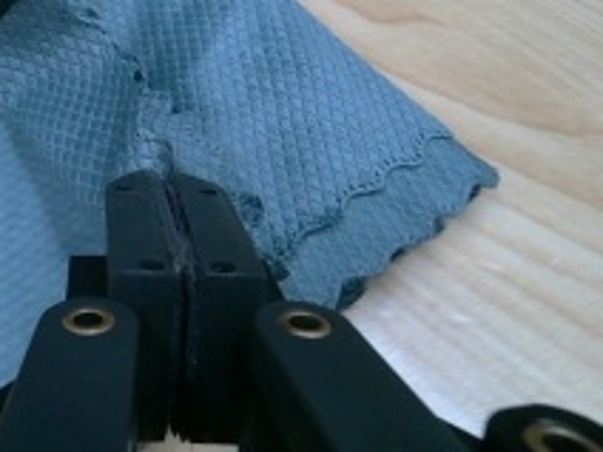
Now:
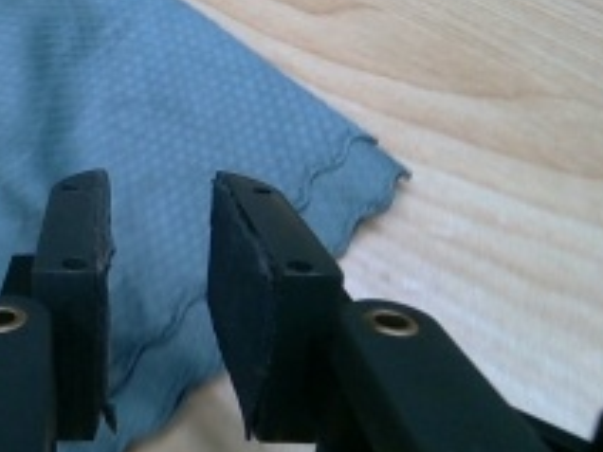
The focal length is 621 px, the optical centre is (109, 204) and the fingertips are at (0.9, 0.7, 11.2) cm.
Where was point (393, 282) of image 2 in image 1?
[440, 313]
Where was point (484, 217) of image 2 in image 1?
[537, 255]
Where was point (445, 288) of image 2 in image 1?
[492, 325]
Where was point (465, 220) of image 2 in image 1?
[517, 256]
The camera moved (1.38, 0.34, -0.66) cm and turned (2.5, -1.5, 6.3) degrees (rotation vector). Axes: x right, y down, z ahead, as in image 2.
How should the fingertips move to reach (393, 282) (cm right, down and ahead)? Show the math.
Match in image 1: (440, 313)
Lens distortion: small
Corrected for the turn = (440, 313) rotated by (-2.5, 1.5, -6.3) degrees = (475, 304)
Parallax in x = 475 − 393 = 82 px
Pixels from centre = 475 − 109 = 366 px
Depth = (focal length × move right − pixels from centre × move ahead) ÷ parallax = (621 × 1.38 − 366 × (-0.66)) ÷ 82 = (856.98 − (-241.56)) ÷ 82 = 1098.54 ÷ 82 = 13.4 cm
Right of the camera = (x − centre x) × depth ÷ focal length = (393 − 109) × 13.4 ÷ 621 = 6.1 cm
Down from the camera = (y − centre y) × depth ÷ focal length = (282 − 204) × 13.4 ÷ 621 = 1.7 cm
Offset = (right, down, depth) − fingertips = (6.1, 1.7, 13.4) − (0.9, 0.7, 11.2) = (5.2, 1.0, 2.2) cm
Between the fingers? no
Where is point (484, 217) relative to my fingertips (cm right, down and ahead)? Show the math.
Match in image 1: (537, 255)
Lens distortion: small
Corrected for the turn = (537, 255) rotated by (-2.5, 1.5, -6.3) degrees = (567, 234)
Parallax in x = 567 − 484 = 83 px
Pixels from centre = 567 − 109 = 458 px
Depth = (focal length × move right − pixels from centre × move ahead) ÷ parallax = (621 × 1.38 − 458 × (-0.66)) ÷ 83 = (856.98 − (-302.28)) ÷ 83 = 1159.26 ÷ 83 = 14.0 cm
Right of the camera = (x − centre x) × depth ÷ focal length = (484 − 109) × 14.0 ÷ 621 = 8.5 cm
Down from the camera = (y − centre y) × depth ÷ focal length = (217 − 204) × 14.0 ÷ 621 = 0.3 cm
Offset = (right, down, depth) − fingertips = (8.5, 0.3, 14.0) − (0.9, 0.7, 11.2) = (7.6, -0.4, 2.8) cm
Between the fingers? no
